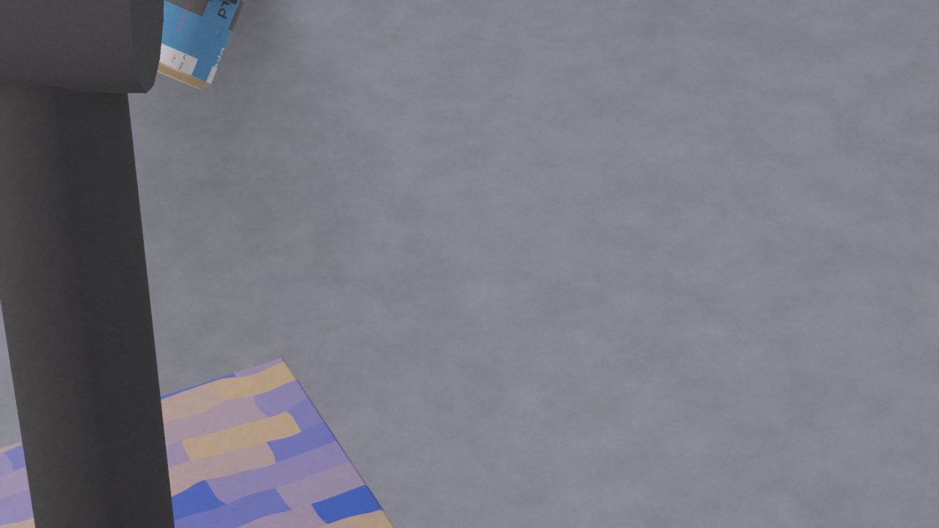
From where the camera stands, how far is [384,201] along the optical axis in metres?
3.149

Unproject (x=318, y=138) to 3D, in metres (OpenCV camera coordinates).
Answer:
(-0.199, -0.166, 3.257)

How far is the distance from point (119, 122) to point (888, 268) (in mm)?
2082

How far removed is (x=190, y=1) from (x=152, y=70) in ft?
1.187

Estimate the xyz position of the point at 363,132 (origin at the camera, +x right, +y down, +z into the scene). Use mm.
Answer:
(-140, -174, 3266)

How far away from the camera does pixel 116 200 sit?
107.6 cm

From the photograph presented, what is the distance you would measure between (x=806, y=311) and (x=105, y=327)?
6.396ft

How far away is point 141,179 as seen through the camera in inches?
125.60

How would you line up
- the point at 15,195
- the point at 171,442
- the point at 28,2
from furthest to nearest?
the point at 171,442 > the point at 15,195 > the point at 28,2

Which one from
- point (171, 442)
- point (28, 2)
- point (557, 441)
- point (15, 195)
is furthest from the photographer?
point (557, 441)

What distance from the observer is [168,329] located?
2.956m

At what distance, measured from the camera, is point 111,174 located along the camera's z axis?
106.7cm

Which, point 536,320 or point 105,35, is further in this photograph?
point 536,320

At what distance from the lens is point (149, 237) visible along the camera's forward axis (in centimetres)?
309.6

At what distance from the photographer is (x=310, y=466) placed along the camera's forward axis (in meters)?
1.540

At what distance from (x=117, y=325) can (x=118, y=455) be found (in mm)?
74

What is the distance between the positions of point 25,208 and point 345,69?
2.331 meters

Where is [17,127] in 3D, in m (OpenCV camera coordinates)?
(-0.190, -0.058, 1.037)

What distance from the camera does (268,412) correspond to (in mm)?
1579

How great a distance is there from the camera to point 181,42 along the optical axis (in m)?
1.404

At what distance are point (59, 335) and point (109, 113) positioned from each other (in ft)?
0.371

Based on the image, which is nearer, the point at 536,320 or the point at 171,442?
the point at 171,442
